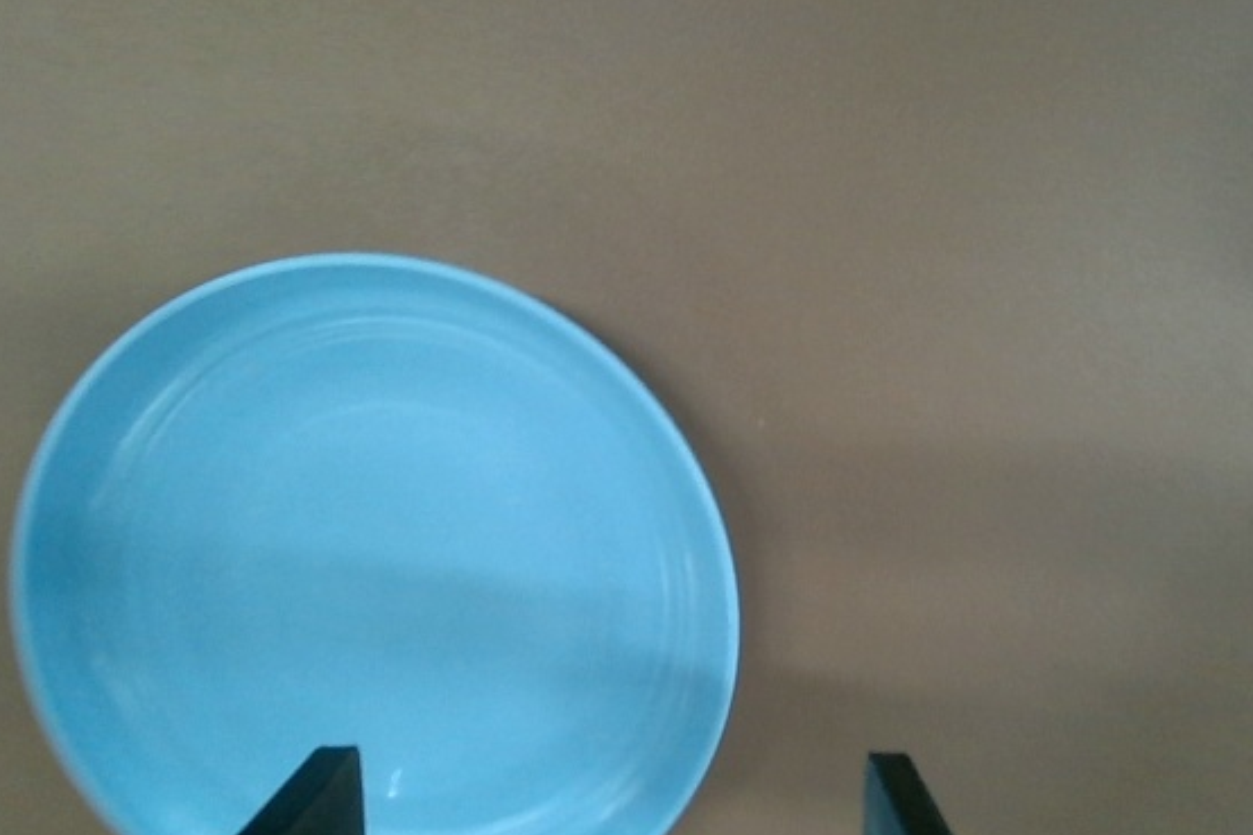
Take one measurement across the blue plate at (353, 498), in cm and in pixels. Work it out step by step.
True size: about 19.9 cm
Edge pixels: (49, 434), (709, 757)
Apparent size = sqrt((709 - 49)^2 + (757 - 434)^2) = 735 px
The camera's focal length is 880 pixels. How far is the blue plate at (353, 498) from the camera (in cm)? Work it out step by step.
Distance from the camera = focal length * true size / apparent size = 880 * 19.9 / 735 = 23.8 cm
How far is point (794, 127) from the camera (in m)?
0.24
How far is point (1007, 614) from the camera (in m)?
0.26
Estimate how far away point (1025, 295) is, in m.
0.24
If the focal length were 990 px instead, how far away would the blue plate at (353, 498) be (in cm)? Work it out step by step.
Distance from the camera = focal length * true size / apparent size = 990 * 19.9 / 735 = 26.8 cm
